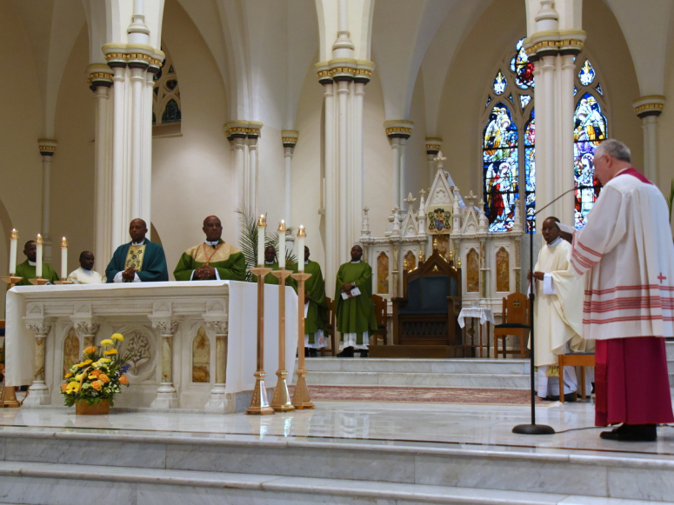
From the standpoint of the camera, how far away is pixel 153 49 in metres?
13.4

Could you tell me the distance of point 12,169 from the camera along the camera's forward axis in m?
20.3

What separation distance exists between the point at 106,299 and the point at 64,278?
1.43m

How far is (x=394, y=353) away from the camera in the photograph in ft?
43.9

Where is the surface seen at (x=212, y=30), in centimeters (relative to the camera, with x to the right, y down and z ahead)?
(-269, -479, 1905)

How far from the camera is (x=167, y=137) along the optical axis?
2063 centimetres

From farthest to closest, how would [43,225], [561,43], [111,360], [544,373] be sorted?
[43,225], [561,43], [544,373], [111,360]

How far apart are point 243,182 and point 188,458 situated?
1413cm

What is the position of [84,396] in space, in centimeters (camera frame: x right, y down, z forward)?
(-198, 114, 691)

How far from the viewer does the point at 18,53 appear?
2022 cm

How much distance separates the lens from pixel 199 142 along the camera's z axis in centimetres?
2015

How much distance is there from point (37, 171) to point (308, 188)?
6593mm

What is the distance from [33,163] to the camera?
20955 mm

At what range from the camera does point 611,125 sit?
2006cm

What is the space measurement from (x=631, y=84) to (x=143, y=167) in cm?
1175

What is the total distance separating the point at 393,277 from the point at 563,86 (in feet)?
13.6

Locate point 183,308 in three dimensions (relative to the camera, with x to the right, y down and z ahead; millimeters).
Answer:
(-1239, 455, 7090)

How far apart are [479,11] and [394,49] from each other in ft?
9.79

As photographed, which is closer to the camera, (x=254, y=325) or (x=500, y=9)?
(x=254, y=325)

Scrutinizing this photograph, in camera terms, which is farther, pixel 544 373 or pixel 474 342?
pixel 474 342

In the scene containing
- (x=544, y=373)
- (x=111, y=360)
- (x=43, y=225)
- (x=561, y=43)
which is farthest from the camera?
(x=43, y=225)

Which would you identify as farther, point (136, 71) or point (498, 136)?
point (498, 136)

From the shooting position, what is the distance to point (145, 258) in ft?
26.2
